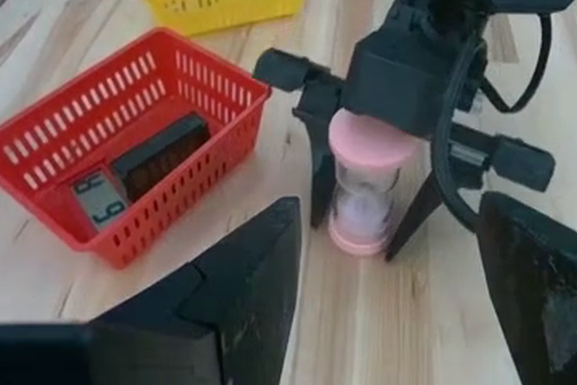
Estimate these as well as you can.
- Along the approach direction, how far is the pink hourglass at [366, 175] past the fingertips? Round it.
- 16 centimeters.
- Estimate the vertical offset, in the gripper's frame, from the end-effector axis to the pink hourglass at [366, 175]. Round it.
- 6 centimeters down.
